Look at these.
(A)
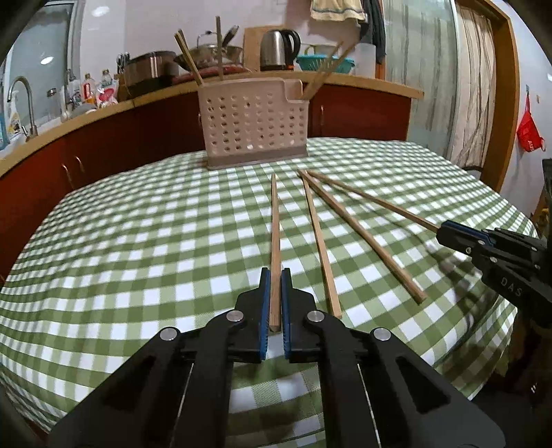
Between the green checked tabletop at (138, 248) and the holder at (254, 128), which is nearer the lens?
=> the green checked tabletop
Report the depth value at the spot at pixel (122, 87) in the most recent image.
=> 735 mm
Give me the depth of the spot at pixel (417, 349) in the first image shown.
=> 97 mm
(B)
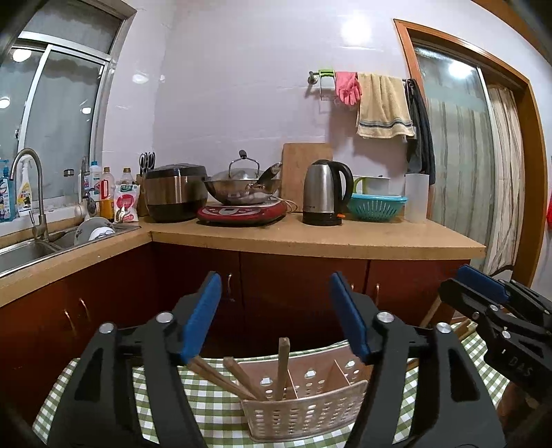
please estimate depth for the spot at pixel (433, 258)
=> 462 mm
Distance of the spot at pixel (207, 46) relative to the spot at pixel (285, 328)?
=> 1711 mm
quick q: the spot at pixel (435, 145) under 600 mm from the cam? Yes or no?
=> no
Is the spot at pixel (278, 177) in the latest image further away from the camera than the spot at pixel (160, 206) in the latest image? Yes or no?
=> yes
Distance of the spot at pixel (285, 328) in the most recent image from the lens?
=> 618 mm
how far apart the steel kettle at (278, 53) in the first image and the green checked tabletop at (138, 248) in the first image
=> 893 mm
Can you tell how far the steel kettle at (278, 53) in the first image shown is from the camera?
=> 679 mm
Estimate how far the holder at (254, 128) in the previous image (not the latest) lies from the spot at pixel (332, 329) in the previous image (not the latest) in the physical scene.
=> 318 mm
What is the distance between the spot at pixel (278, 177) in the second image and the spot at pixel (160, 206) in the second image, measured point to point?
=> 608 mm
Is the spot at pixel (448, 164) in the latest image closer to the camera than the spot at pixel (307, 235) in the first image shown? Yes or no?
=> no
